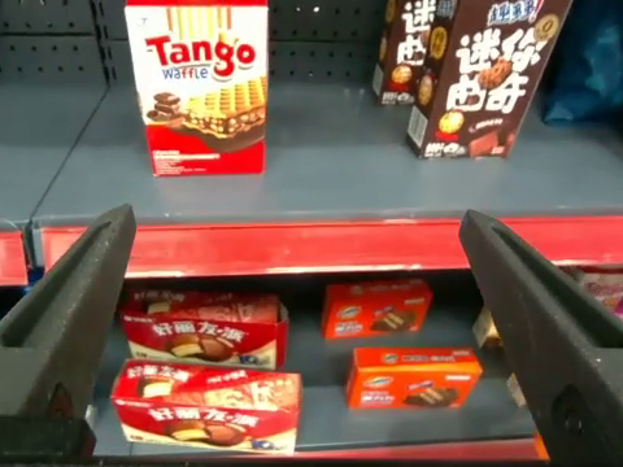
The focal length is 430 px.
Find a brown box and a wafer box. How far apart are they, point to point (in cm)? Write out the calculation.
Brown box: at (473, 71), depth ≈ 35.9 cm
Wafer box: at (197, 84), depth ≈ 32.0 cm
Difference in the image plane ≈ 22.7 cm
Depth difference = 35.9 - 32.0 = 3.9 cm
Distance = sqrt(difference in the image plane^2 + depth difference^2) = sqrt(22.7^2 + 3.9^2) = 23.0 cm
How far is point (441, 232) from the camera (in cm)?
34.2
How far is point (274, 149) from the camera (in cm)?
40.9
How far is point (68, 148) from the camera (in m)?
0.41
